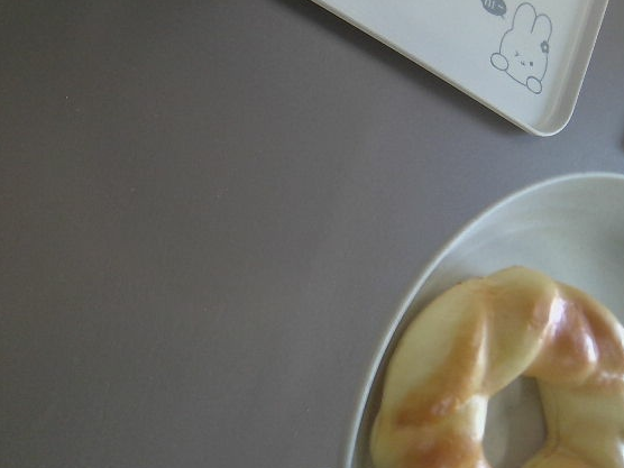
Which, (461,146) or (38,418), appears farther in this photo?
(461,146)

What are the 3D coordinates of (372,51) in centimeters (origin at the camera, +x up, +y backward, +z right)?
(12.9, -36.7, 4.2)

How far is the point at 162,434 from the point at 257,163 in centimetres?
18.1

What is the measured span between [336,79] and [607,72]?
0.915ft

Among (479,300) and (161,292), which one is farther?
(161,292)

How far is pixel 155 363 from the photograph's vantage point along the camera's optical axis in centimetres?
32.0

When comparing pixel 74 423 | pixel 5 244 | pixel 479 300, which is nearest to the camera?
pixel 479 300

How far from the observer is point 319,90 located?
1.154 feet

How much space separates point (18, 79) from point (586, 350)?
0.29 m

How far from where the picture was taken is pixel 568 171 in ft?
1.52

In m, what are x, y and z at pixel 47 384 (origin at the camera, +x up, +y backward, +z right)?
(-0.086, -0.295, -0.150)

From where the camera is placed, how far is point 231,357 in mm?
341

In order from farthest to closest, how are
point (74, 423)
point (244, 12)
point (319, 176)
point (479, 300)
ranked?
point (319, 176)
point (244, 12)
point (74, 423)
point (479, 300)

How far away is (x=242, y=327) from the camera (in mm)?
343

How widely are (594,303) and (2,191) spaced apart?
0.928 feet

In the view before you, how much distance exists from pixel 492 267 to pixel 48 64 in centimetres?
25.1

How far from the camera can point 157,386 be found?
0.32 meters

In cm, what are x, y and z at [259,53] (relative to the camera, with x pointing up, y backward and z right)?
(11.6, -33.2, -3.3)

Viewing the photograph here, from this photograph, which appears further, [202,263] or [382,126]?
[382,126]

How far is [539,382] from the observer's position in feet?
0.59

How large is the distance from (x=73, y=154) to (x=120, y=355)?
0.396 ft

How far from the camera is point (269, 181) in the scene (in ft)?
1.12

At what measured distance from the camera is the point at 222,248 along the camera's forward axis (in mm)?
332
